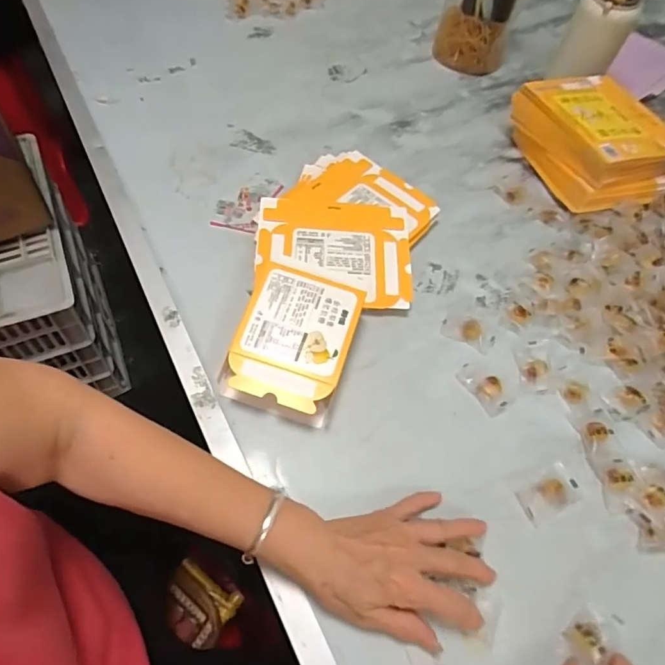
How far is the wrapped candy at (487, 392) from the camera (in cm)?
48.6
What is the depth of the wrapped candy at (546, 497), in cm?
43.4
